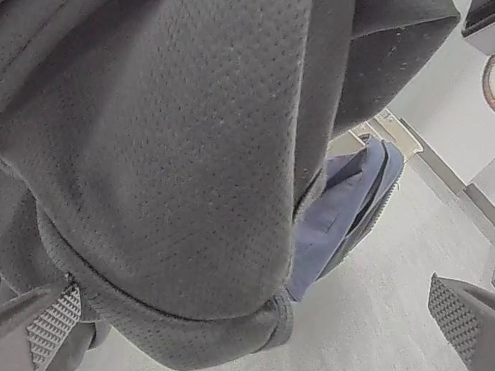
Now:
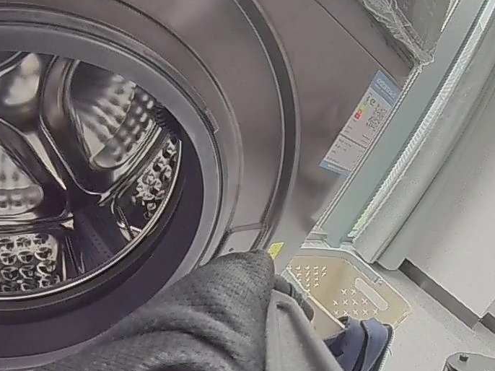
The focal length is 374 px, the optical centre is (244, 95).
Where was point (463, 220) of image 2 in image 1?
[463, 88]
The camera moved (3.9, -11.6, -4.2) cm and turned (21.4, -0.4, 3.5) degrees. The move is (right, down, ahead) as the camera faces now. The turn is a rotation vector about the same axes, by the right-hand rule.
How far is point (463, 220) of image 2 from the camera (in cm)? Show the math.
In image 1: (463, 88)
Lens distortion: too large to triangulate
Depth by eye ≈ 197.3 cm
